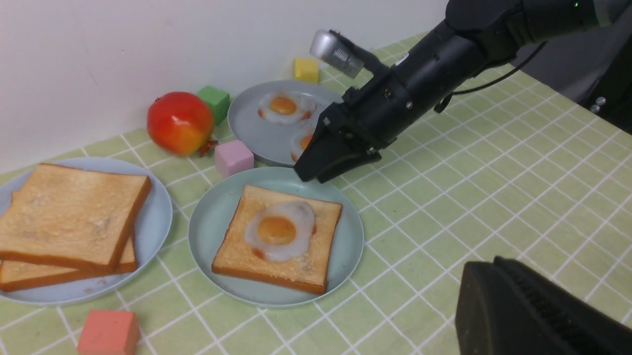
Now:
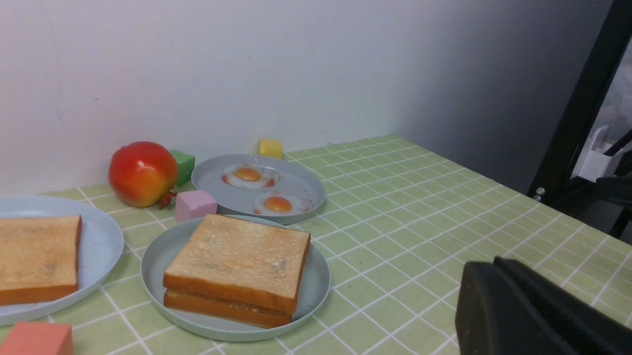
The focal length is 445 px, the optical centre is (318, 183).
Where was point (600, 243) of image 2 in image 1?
out of view
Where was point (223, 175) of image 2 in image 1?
[259, 109]
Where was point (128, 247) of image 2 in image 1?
[175, 206]
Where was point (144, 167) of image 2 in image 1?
[179, 123]
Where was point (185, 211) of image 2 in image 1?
[224, 167]
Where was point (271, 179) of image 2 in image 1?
[308, 111]
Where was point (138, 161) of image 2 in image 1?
[173, 117]
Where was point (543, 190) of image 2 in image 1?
[604, 100]
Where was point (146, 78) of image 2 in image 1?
[170, 19]
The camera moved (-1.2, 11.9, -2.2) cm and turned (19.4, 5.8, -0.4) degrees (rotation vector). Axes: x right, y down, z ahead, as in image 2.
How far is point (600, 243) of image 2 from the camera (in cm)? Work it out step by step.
Same point in image 1: out of view, so can't triangulate
Depth ≈ 71.2 cm
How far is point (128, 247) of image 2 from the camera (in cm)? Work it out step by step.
Same point in image 1: (175, 206)
Lens distortion: small
With the camera's turn undone = (175, 206) rotated by (-19.4, -5.8, 0.4) degrees = (108, 369)
Parallax in y = 369 - 247 = 122 px
Pixels from centre = 369 - 183 = 186 px
Depth = (focal length * move down - pixels from centre * move ahead) / parallax = (445 * 11.9 - 186 * (-2.2)) / 122 = (5295.5 - (-409.2)) / 122 = 5704.7 / 122 = 46.8 cm
